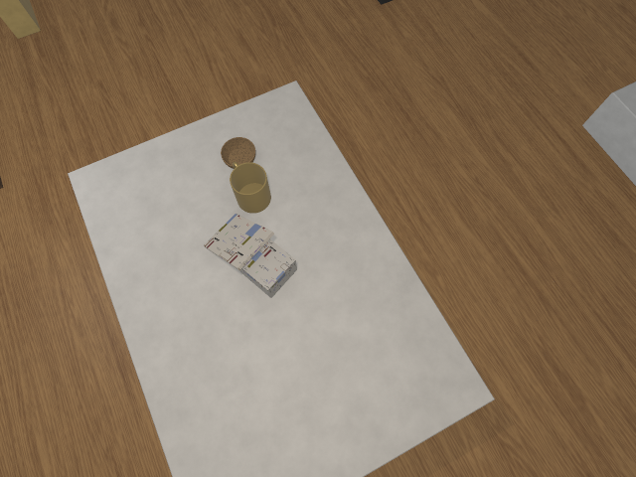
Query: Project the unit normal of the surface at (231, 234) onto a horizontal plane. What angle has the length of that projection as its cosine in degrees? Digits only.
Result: 55
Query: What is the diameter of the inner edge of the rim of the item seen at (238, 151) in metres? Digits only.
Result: 0.089
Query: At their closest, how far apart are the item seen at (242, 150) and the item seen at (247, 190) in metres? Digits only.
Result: 0.009
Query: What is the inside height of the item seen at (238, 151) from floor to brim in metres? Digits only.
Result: 0.033
